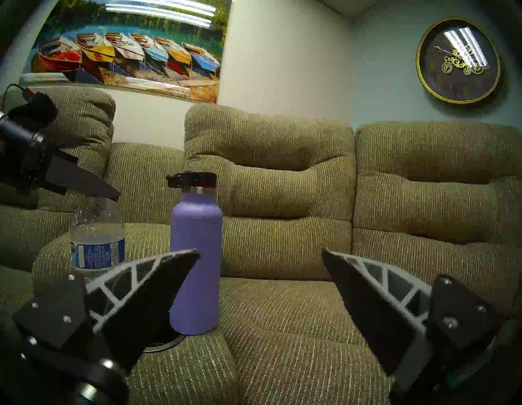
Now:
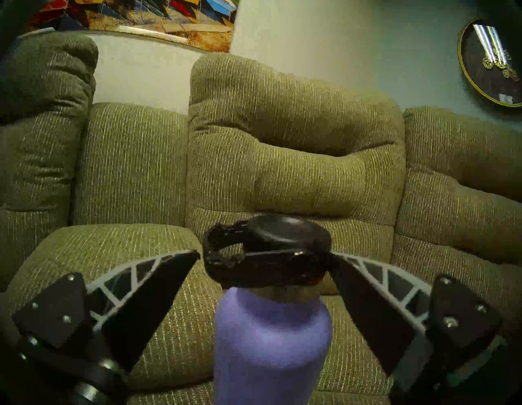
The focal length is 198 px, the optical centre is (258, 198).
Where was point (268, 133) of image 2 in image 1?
[241, 157]
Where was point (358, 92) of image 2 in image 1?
[310, 121]
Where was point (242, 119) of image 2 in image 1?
[220, 149]
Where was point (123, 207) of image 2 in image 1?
[135, 214]
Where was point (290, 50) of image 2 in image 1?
[268, 94]
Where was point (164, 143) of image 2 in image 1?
[165, 170]
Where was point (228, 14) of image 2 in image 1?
[214, 70]
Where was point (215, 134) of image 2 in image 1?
[201, 160]
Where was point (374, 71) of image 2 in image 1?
[347, 101]
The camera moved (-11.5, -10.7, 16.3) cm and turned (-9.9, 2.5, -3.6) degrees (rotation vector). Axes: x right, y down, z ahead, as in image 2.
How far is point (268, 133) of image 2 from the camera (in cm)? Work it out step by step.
Same point in image 1: (241, 157)
Lens distortion: small
With the camera's turn undone = (241, 157) rotated by (9.9, -2.5, 3.6) degrees = (235, 118)
Disparity in x = 235 - 268 = -33 px
Pixels from centre = 235 - 258 = -23 px
Depth = (focal length * move right - pixels from centre * move ahead) / disparity = (198 * (-11.5) - (-23) * 16.3) / (-33) = (-2277 - (-374.9)) / (-33) = -1902.1 / (-33) = 57.6 cm
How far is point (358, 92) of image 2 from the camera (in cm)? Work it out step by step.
Same point in image 1: (310, 121)
Lens distortion: too large to triangulate
Depth by eye ~ 59.8 cm
